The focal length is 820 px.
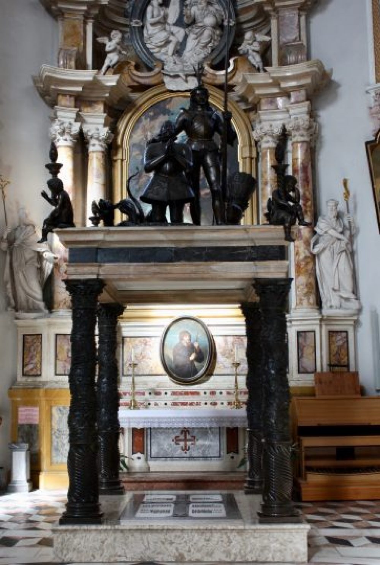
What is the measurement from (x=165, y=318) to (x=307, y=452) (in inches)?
135

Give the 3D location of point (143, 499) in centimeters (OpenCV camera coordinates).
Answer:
(-57, 268, 1012)

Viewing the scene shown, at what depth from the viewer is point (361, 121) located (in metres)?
14.9

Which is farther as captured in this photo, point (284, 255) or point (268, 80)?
point (268, 80)

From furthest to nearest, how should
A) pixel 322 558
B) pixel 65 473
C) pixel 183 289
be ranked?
pixel 65 473 > pixel 183 289 > pixel 322 558

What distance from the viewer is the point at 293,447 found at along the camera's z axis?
41.5ft

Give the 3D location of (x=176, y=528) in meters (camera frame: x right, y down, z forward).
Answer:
(-0.14, 2.54, 8.47)

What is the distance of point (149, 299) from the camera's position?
10922 millimetres

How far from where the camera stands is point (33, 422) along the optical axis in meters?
14.2

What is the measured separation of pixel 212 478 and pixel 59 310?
403 centimetres

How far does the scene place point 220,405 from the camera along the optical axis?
46.6 ft

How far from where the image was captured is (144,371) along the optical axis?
14742 millimetres

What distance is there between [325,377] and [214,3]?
760cm

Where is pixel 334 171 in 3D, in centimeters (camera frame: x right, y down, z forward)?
(264, -204, 1506)

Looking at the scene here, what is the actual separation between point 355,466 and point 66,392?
197 inches

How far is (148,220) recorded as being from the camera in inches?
378

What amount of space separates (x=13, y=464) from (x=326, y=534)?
19.6 feet

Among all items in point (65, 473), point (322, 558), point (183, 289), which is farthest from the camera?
point (65, 473)

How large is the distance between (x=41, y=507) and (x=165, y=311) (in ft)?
13.8

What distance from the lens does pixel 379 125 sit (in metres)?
14.6

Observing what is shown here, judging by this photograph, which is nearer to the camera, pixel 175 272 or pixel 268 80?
pixel 175 272

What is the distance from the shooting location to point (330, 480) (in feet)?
40.7

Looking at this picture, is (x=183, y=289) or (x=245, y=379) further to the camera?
(x=245, y=379)
